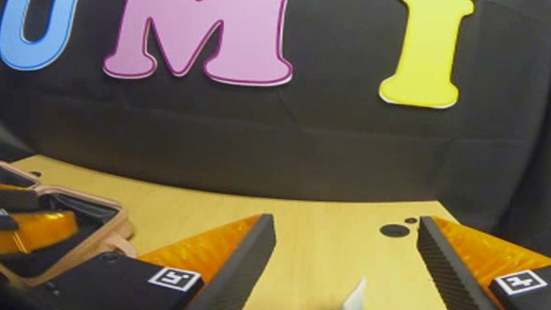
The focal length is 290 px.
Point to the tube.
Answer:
(348, 305)

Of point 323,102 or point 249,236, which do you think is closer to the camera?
point 249,236

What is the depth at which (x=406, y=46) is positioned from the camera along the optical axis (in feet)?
1.41

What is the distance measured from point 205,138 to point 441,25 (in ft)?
1.68

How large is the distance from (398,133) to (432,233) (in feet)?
1.45

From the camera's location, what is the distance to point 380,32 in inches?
16.68

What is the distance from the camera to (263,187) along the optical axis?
1.981 ft

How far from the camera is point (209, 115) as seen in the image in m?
0.52

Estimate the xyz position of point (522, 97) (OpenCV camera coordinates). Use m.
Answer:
(0.550, -0.136, 0.449)

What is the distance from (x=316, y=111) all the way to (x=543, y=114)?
58.8cm

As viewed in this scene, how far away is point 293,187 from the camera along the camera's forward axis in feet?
1.96

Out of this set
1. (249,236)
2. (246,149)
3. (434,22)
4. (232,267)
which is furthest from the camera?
(246,149)

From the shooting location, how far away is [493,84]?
44.4 cm

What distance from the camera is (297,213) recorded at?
0.56 m

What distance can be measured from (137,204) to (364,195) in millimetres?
521

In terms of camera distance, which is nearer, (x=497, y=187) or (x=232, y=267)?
(x=232, y=267)

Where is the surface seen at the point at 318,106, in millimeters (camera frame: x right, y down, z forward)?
(76, -97, 499)

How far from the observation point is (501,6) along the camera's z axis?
0.36 m
